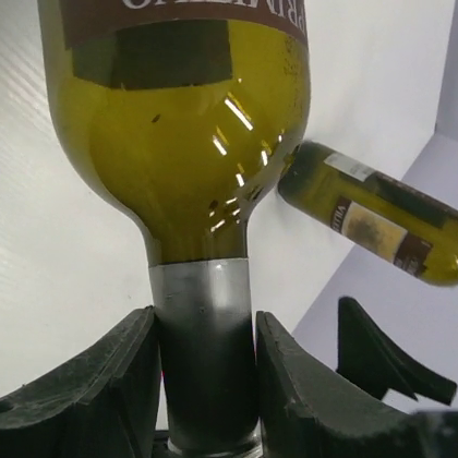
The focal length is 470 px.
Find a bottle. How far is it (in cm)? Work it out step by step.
Pixel: (392, 218)
Opposite edges: (412, 274), (448, 206)
Size in the image = sqrt((448 - 412)**2 + (274 - 206)**2) = 77 px
Physical size ~ 7.0 cm
Depth = focal length * physical size / size in the image = 470 * 7.0 / 77 = 42.7 cm
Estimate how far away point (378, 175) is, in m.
0.47
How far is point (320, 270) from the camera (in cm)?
82.7
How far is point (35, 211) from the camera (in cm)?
28.3
